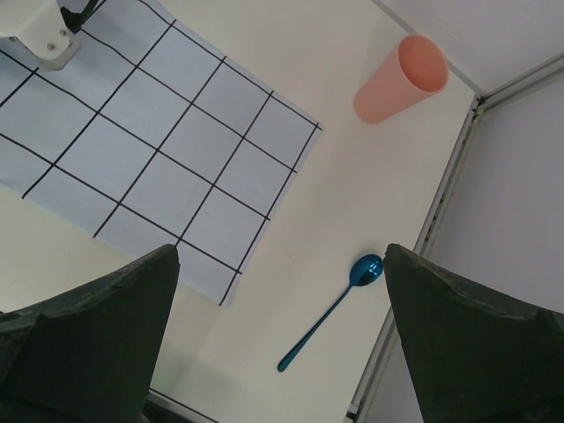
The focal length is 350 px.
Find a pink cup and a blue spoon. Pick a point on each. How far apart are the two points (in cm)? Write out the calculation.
Pink cup: pixel (424, 62), depth ≈ 48.8 cm
Blue spoon: pixel (367, 269), depth ≈ 48.7 cm
Gap in the image plane ≈ 30.7 cm
Depth gap = 48.8 - 48.7 = 0.1 cm
Distance = √(gap in the image plane² + depth gap²) = √(30.7² + 0.1²) = 30.7 cm
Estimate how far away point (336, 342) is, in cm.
47.8
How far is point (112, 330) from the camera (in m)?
0.091
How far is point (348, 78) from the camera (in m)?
0.570
